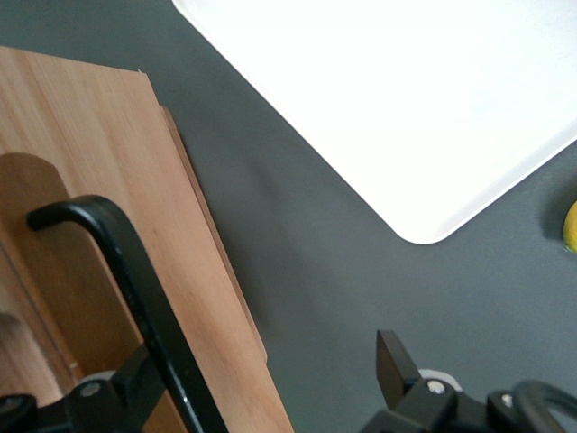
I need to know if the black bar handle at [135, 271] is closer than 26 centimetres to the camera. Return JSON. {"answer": true}
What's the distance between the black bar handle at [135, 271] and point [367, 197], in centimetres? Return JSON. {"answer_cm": 28.0}
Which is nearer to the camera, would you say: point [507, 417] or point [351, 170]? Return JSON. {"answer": "point [507, 417]"}
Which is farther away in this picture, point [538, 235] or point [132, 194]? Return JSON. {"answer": "point [538, 235]"}
